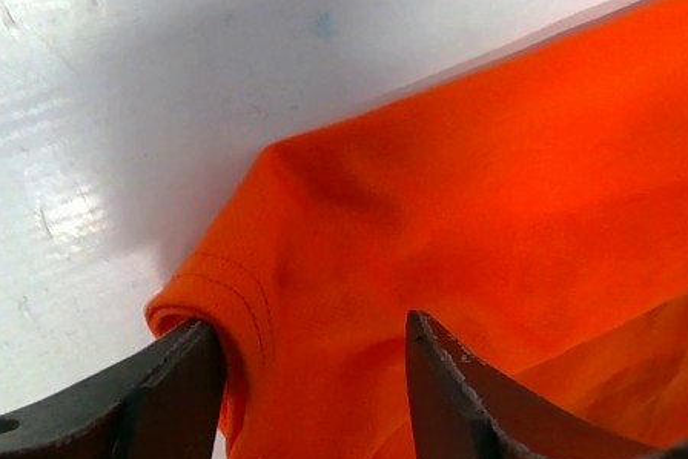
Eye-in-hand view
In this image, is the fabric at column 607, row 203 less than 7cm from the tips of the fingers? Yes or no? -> no
